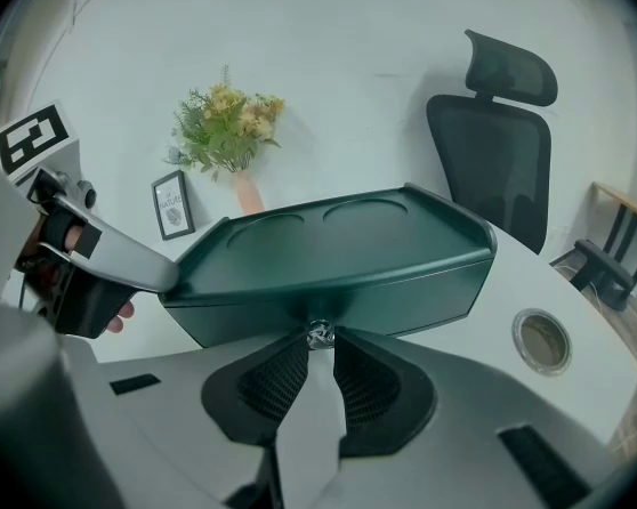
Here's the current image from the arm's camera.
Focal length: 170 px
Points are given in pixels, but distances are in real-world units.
**Quick check: how far is the point at (353, 247) from the point at (306, 178)? Round it. Reply in plain English.**
The distance is about 16 inches.

**Say the depth of the point at (353, 247). Round it. Reply in plain English.**
Roughly 5 inches.

**Report the depth value at the point at (271, 185). Round it. Reply in plain English.**
About 18 inches from the camera.

**What depth does the camera see the point at (454, 284) at? Round it. Reply in plain English.**
Its depth is about 4 inches.

**Estimate the camera's range to the point at (419, 188). Round it. Reply in plain English.**
Depth: 6 inches.

**Need the closer of the point at (386, 321) and the point at (306, 178) to the camera. Reply in plain English.**
That's the point at (386, 321).

**Q: distance between the point at (362, 350) and the point at (386, 321)? Round it. Reply in plain English.**
2 inches

**Estimate the camera's range to the point at (362, 350). Round it. Reply in plain English.**
That's 3 inches.

